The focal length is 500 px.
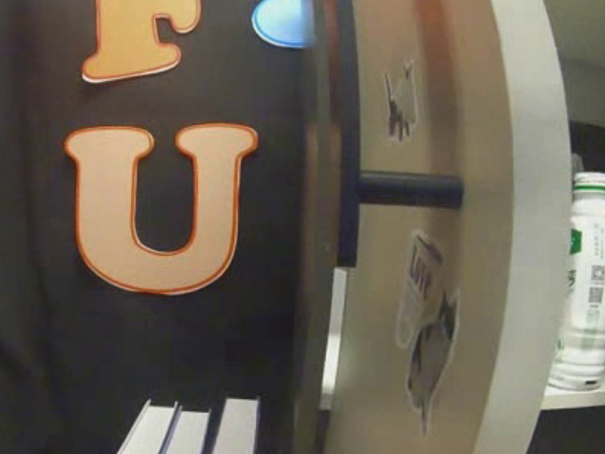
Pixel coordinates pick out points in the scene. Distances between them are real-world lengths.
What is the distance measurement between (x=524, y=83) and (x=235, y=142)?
69.6 centimetres

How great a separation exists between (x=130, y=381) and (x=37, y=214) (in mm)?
390

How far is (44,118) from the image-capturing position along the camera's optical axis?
0.774 metres

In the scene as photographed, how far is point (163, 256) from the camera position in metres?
0.780

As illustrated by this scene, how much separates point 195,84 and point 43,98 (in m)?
0.290

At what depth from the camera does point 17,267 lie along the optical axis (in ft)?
2.530

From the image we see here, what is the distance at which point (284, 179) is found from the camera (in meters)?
0.785

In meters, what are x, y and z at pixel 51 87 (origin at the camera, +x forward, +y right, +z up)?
(0.774, -0.442, 0.303)

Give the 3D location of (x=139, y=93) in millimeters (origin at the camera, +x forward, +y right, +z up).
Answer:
(776, -267, 265)

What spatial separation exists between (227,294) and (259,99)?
0.371m

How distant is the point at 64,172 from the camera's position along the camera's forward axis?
781 millimetres

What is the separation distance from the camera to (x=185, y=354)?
2.602 feet

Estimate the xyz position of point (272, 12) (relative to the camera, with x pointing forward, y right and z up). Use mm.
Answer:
(781, -31, 424)

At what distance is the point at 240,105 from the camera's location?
0.780 m

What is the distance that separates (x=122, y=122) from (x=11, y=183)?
0.247 m

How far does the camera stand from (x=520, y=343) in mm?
109

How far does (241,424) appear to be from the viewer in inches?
17.14

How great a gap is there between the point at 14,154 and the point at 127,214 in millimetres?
262
